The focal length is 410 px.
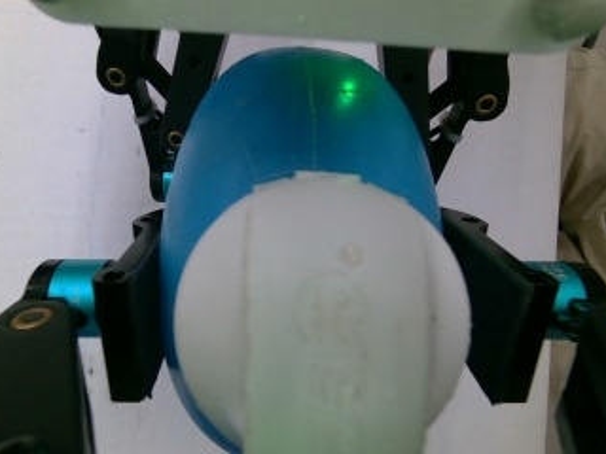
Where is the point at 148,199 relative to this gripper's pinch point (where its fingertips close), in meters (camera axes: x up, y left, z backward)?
(0.025, 0.099, -0.143)

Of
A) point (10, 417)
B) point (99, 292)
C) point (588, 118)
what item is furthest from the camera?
point (588, 118)

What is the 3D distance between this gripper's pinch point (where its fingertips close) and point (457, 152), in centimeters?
19.7

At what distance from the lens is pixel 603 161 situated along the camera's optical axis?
400 millimetres

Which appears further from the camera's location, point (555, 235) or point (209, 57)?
point (555, 235)

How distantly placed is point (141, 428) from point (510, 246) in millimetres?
263

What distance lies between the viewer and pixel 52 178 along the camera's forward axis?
0.251m

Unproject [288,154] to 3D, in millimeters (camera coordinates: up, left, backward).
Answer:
(13, 3, -76)

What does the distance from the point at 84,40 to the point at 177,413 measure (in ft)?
0.819

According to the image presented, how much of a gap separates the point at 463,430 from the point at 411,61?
0.242m

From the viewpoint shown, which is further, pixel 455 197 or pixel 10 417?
pixel 455 197

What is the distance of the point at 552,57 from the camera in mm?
278

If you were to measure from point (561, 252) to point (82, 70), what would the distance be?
0.459 metres

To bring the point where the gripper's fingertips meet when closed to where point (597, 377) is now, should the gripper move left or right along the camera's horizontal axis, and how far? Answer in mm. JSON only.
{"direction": "right", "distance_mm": 43}

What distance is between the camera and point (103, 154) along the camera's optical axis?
25.5cm

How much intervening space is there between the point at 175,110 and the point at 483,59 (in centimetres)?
9.7

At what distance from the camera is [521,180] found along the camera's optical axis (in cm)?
27.6

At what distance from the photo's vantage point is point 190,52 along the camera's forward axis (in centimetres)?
13.1

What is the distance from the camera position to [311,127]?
0.078m

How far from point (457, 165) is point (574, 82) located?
0.209 meters

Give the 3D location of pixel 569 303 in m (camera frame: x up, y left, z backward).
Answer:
(-0.015, -0.050, -0.082)

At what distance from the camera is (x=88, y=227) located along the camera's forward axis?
0.828ft

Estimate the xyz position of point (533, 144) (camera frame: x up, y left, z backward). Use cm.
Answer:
(5.3, -14.8, -27.7)

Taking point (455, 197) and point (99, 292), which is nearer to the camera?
point (99, 292)

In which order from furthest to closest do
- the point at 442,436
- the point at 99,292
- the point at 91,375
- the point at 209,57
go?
1. the point at 442,436
2. the point at 91,375
3. the point at 209,57
4. the point at 99,292

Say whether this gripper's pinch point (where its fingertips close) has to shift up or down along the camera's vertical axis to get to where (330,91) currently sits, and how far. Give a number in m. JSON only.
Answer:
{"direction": "up", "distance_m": 0.034}

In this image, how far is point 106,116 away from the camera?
10.09 inches
